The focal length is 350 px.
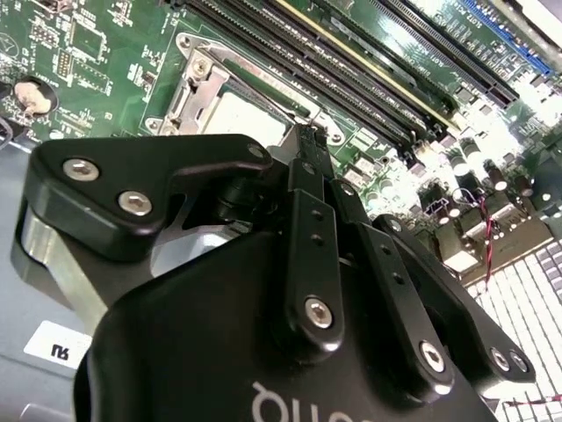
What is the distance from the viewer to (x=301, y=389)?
0.06m

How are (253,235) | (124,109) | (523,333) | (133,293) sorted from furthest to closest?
1. (124,109)
2. (523,333)
3. (253,235)
4. (133,293)

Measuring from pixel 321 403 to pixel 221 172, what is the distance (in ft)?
0.22

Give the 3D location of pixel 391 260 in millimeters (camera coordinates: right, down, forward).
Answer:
(32, 14, 98)

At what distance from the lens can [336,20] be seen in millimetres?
159

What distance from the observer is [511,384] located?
0.09m

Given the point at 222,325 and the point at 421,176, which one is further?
the point at 421,176

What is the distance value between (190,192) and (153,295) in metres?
0.04

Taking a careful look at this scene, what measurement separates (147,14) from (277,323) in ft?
0.56

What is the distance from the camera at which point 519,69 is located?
16.4 cm

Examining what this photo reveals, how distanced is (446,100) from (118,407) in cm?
18.1

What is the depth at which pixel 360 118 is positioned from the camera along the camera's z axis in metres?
0.19

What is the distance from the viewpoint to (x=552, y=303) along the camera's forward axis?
170 mm

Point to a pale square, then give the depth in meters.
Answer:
(250, 114), 0.191 meters

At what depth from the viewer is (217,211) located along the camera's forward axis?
114 millimetres

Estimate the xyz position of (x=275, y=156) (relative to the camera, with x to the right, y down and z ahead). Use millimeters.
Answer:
(-2, -21, 140)

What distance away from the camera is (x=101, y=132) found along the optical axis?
0.22m

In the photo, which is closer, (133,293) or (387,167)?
(133,293)
